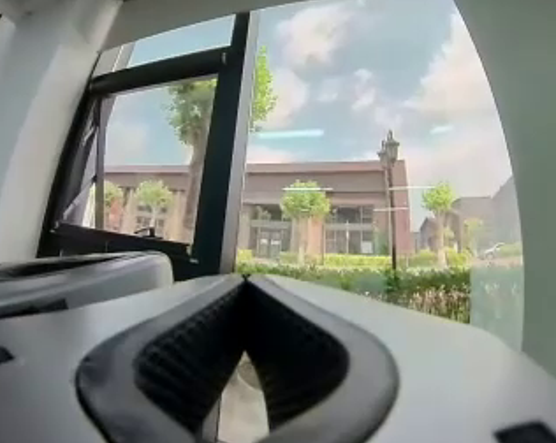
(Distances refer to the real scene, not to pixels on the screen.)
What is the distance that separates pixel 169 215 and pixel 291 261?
47.2cm

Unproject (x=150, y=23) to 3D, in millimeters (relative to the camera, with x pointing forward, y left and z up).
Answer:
(979, 635, 966)

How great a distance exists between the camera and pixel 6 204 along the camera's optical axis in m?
0.795

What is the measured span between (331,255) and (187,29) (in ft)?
3.808

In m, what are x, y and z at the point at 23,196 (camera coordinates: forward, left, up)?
(0.869, 1.103, 0.040)

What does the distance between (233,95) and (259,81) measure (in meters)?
0.112

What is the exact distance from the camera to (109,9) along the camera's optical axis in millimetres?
1055

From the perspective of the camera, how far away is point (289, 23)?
0.839m

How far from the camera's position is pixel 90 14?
948mm

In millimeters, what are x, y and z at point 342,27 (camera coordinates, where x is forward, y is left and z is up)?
(781, -255, 680)

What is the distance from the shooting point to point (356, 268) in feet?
2.463

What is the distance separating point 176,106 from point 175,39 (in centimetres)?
36.3

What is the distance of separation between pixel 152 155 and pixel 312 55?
75.4 centimetres

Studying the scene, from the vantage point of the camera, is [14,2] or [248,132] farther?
[14,2]

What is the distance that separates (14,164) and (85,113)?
45.0 cm

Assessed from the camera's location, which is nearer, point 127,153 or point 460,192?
point 460,192

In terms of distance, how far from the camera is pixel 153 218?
957 millimetres

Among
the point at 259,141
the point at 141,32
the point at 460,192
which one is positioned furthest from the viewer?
the point at 141,32

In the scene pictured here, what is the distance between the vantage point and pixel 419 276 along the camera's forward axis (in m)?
0.699

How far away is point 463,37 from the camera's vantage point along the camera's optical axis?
661 millimetres

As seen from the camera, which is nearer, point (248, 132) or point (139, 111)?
point (248, 132)

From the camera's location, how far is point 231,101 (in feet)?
2.786

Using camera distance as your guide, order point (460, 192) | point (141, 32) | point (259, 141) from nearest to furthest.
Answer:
point (460, 192) < point (259, 141) < point (141, 32)
